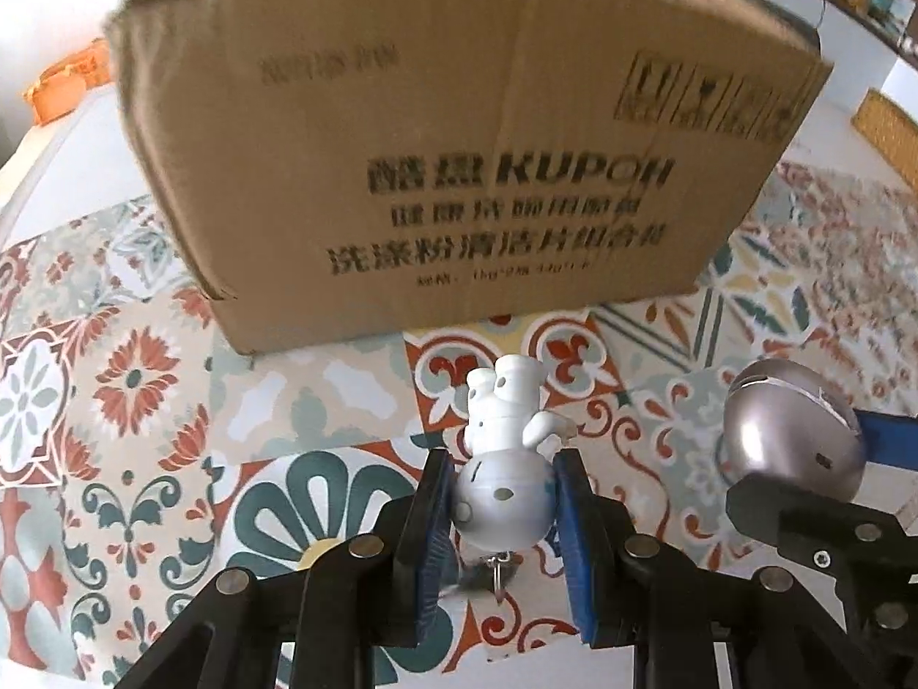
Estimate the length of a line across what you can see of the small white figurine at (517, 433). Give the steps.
True span ≈ 4.9 cm
Edge pixels: (502, 552), (527, 357)
Span in the image = √((527 − 502)² + (552 − 357)²) = 197 px
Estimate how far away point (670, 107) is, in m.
0.126
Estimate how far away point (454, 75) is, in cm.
10.2
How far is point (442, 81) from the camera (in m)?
0.102
